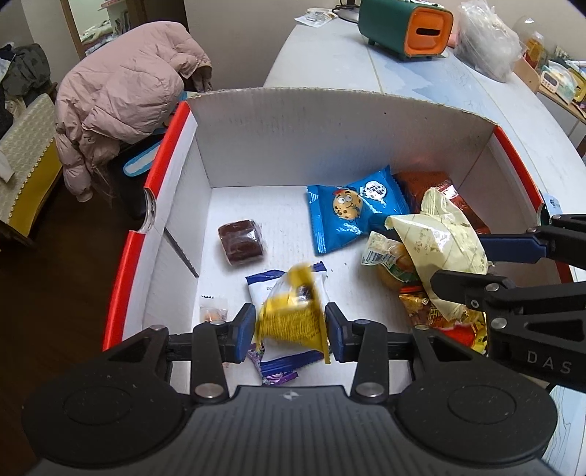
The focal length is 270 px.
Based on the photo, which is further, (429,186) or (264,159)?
(264,159)

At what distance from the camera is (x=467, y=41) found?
45.7cm

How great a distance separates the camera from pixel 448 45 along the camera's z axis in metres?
0.575

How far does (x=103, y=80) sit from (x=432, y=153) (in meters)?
0.848

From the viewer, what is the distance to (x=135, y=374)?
5.9 cm

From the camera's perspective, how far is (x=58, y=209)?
3.622ft

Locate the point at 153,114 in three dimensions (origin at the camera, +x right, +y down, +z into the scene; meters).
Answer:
(-0.374, -0.354, 0.622)

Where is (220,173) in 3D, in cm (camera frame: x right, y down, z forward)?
(-6.6, -6.7, 25.1)

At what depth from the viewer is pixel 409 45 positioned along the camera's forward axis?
417 millimetres

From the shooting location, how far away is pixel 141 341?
8.3 centimetres

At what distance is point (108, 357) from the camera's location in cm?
6.8

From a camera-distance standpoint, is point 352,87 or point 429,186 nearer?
point 429,186

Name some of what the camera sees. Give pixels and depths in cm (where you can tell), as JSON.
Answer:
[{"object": "pink jacket", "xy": [124, 91], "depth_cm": 56.2}, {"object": "white-and-blue packet", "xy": [264, 287]}, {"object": "clear plastic bag", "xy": [487, 40]}, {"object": "white cardboard box", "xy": [329, 139], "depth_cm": 22.0}, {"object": "brown wrapped cake", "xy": [240, 247], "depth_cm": 21.0}, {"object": "blue cookie packet", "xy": [351, 212], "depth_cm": 22.5}]

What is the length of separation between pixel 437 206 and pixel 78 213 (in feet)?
4.986

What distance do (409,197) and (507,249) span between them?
0.096 meters

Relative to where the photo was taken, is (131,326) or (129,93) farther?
(129,93)

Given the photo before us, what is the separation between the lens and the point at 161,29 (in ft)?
1.980

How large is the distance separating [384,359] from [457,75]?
67.6cm
